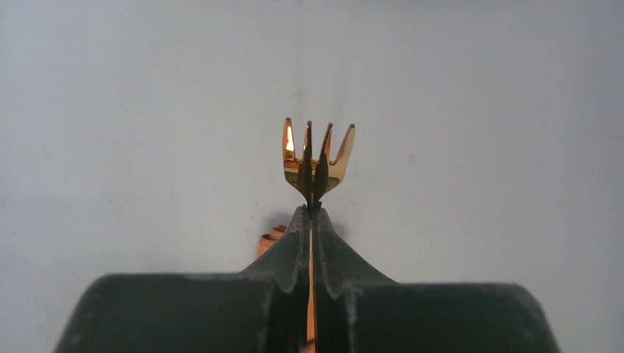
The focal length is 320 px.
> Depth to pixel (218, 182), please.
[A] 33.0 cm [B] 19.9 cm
A
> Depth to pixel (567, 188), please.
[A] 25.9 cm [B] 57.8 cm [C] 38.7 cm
A
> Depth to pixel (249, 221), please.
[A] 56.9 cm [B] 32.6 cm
B
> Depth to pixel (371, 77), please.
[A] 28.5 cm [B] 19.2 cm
A
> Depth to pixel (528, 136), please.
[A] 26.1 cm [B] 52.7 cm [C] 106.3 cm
A
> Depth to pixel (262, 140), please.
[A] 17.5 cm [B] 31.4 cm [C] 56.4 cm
B
